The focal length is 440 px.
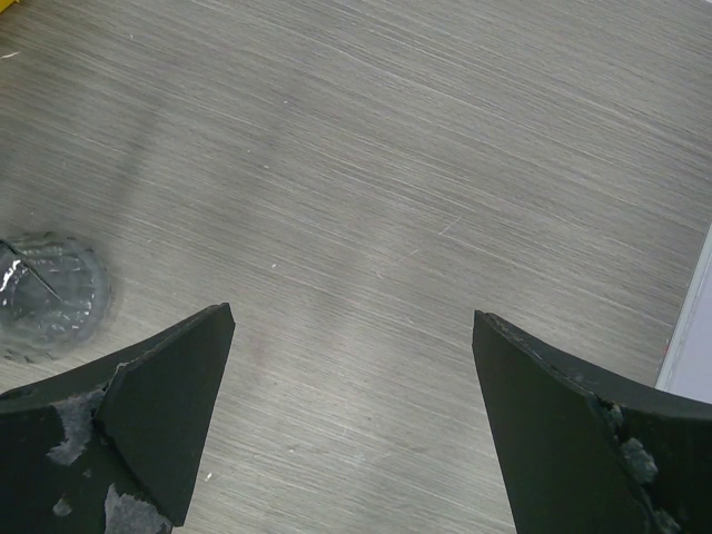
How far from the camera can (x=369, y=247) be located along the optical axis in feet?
1.317

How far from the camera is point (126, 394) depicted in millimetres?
84

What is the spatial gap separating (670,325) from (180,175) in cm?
48.2

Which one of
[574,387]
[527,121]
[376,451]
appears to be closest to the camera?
[574,387]

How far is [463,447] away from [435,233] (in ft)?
0.649

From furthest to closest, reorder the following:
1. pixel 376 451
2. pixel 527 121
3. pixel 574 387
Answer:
pixel 527 121, pixel 376 451, pixel 574 387

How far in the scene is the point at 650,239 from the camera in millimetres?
417

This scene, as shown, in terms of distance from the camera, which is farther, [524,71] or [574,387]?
[524,71]

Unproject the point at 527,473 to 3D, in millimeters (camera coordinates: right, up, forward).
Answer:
(40, -49, 102)

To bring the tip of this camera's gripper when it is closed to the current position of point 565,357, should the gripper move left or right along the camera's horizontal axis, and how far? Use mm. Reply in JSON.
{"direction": "right", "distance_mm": 50}

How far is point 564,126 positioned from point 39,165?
19.31 inches

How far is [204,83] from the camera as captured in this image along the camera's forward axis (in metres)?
0.402

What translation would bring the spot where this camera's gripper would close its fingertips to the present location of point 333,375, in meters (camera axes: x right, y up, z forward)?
(-0.019, -0.080, 0.243)

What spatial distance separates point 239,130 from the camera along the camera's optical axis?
1.316 feet

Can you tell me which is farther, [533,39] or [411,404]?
[533,39]

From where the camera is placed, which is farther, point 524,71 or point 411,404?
point 524,71

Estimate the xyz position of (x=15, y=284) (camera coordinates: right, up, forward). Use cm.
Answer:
(-25.6, -1.3, 32.2)

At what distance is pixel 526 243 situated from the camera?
0.410 m

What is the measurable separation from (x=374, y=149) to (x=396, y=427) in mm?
256

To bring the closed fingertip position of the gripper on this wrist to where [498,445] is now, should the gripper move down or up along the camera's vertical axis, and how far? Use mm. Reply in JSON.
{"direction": "down", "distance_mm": 31}

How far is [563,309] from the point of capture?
0.408m

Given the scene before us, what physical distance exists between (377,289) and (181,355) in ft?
0.971

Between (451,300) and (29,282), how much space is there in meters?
0.344

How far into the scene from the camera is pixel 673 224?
1.377ft

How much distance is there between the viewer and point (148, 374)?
0.303ft

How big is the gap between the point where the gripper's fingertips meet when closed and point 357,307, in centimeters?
24.9

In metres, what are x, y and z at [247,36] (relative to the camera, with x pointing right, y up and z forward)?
(-0.104, 0.217, 0.407)
